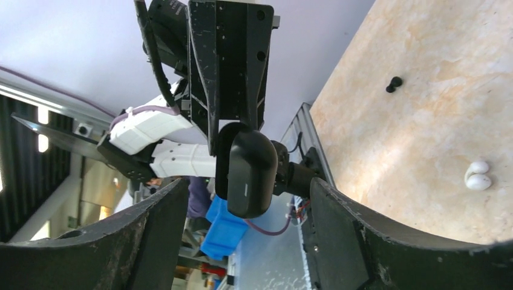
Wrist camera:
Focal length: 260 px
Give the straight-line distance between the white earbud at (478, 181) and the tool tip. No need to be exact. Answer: 22 cm
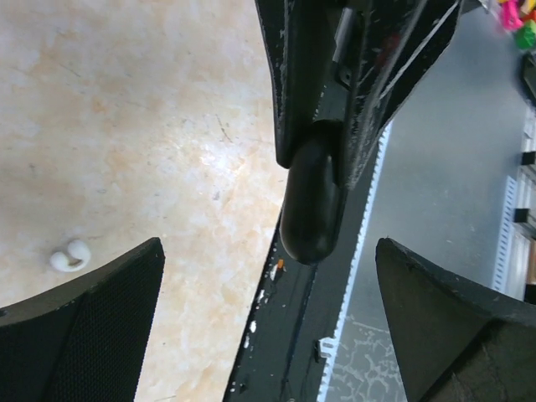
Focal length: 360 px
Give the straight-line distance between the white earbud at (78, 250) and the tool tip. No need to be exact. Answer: 20 cm
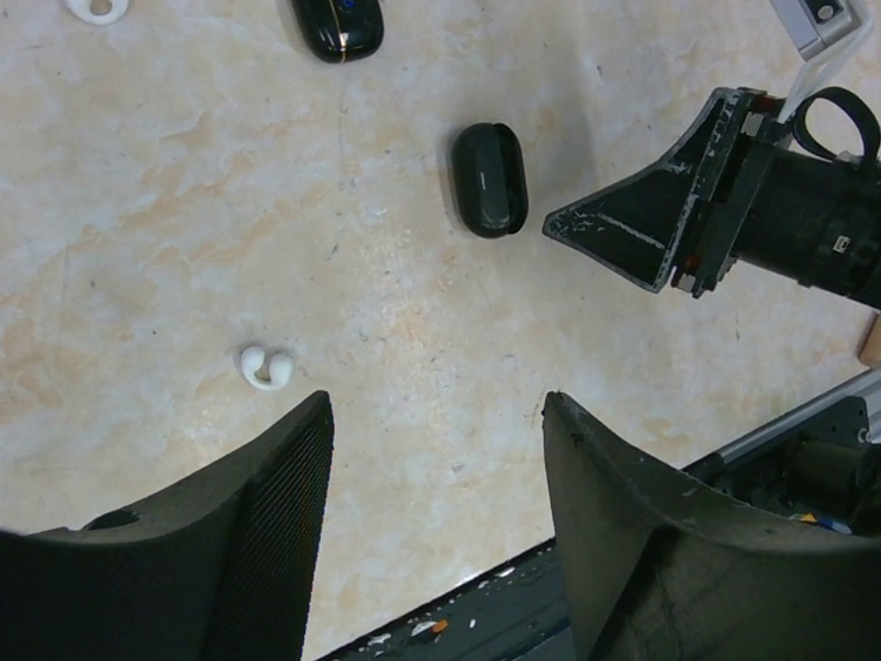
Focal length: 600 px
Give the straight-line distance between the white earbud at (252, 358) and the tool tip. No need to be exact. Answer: 19 cm
